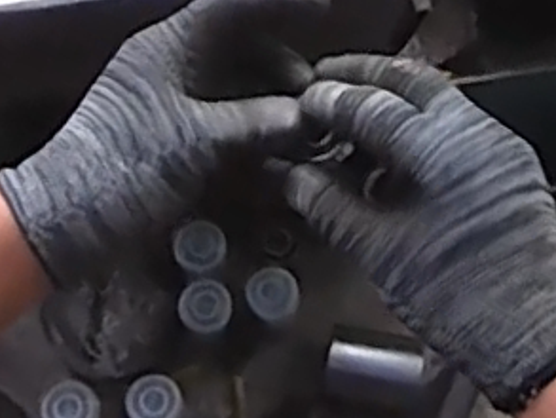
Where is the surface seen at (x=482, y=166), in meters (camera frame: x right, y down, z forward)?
(0.081, -0.017, 0.417)

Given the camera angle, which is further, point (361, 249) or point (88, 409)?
point (88, 409)

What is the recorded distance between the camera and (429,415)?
3.083 ft

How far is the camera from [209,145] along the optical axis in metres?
0.45

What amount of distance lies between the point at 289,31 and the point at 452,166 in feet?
0.41

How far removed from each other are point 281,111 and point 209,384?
54.8 centimetres

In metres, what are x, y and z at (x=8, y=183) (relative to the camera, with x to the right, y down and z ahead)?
(-0.115, -0.011, 0.454)

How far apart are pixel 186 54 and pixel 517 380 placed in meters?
0.20

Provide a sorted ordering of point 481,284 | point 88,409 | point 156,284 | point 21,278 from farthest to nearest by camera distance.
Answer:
point 156,284
point 88,409
point 21,278
point 481,284

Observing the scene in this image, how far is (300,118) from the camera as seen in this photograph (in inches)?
18.70

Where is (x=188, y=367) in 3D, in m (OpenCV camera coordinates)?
(-0.082, 0.145, 0.975)

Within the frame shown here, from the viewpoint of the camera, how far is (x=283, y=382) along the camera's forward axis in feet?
3.21

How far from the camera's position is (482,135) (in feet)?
1.40

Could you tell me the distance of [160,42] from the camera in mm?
475

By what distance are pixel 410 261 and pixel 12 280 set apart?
0.568 feet

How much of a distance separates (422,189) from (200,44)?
0.13m

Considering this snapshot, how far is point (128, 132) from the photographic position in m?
0.45

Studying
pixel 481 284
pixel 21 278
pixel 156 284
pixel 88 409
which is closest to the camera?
pixel 481 284

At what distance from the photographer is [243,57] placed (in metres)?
0.49

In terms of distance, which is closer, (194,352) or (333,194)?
(333,194)

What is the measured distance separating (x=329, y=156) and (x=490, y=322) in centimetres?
11.1

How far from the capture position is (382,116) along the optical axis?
0.43 metres
